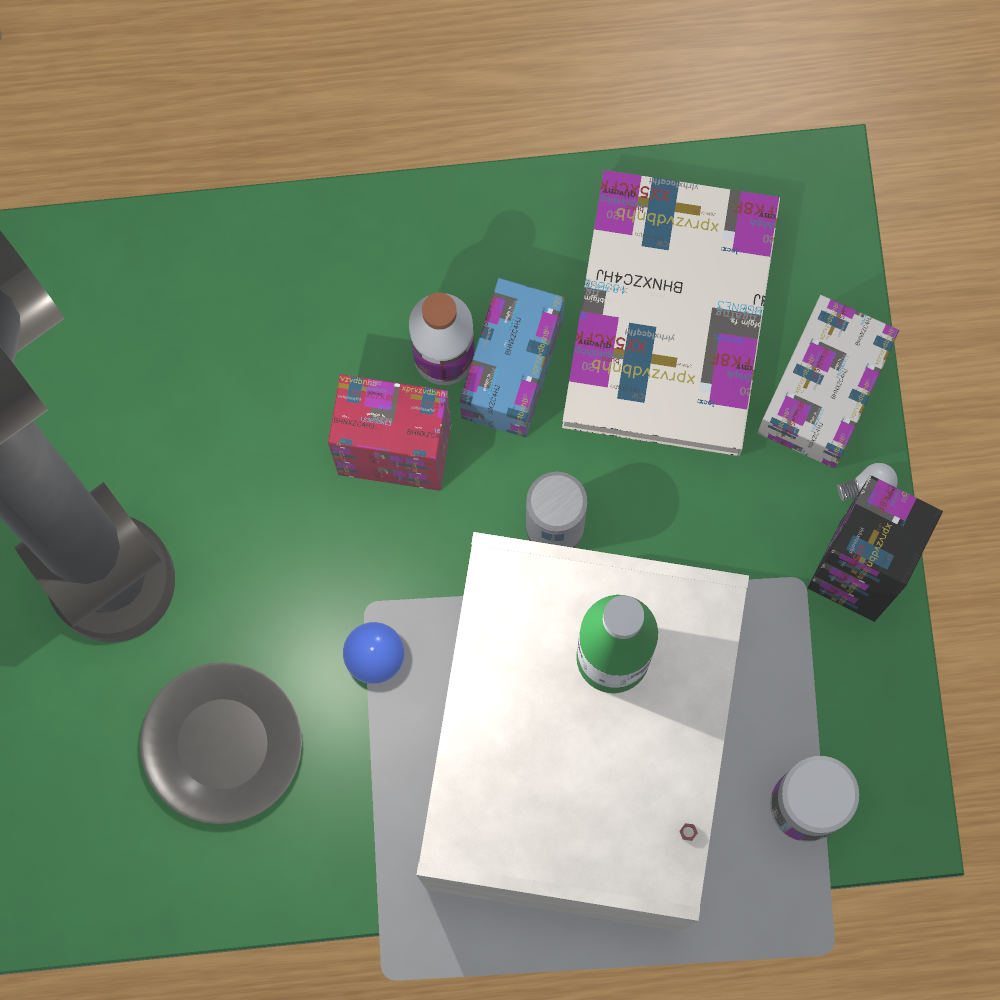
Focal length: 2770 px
For this image, determine the depth of the spot at x=593, y=416.
It's roughly 2.53 metres from the lens.

What distance separates the can at pixel x=814, y=798 from the camera?
It's roughly 2.37 metres from the lens.

So how far away from us is the box at pixel x=828, y=381 in this picture?
It's roughly 2.50 metres from the lens.

What is the true 3D distance from the box at pixel x=828, y=381 to the spot at x=914, y=651?
Close to 0.26 metres.

what depth is the spot at x=943, y=426 at
About 3.35 metres from the camera.

between the spot at x=687, y=752 and the spot at x=446, y=10 which is further from camera
The spot at x=446, y=10 is the farther one.

i need the depth for the spot at x=255, y=901
Depth: 2.48 metres.

